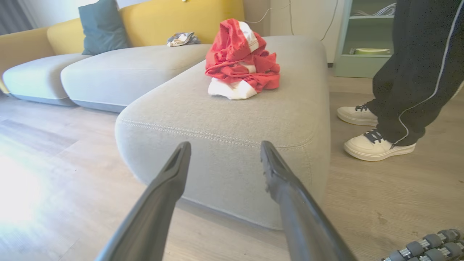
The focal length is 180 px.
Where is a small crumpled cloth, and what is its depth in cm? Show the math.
Position in the image: (181, 38)
Endpoints: (166, 40), (197, 37)
Size in pixels = sqrt((197 - 166)^2 + (40 - 37)^2) = 31 px
True size ≈ 19.7 cm
Depth = focal length * true size / size in pixels = 180 * 19.7 / 31 = 114.4 cm
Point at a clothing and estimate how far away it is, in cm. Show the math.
Position in the image: (241, 61)
Endpoints: (242, 21), (242, 99)
Size in pixels = 99 - 21 = 78 px
True size ≈ 18.2 cm
Depth = focal length * true size / size in pixels = 180 * 18.2 / 78 = 42.0 cm
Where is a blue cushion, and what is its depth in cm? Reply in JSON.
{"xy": [103, 27], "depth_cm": 136.2}
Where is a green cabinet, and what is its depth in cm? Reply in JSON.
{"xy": [362, 36], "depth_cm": 136.5}
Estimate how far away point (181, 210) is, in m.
0.59
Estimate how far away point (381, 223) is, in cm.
50.0
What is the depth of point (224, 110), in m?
0.40
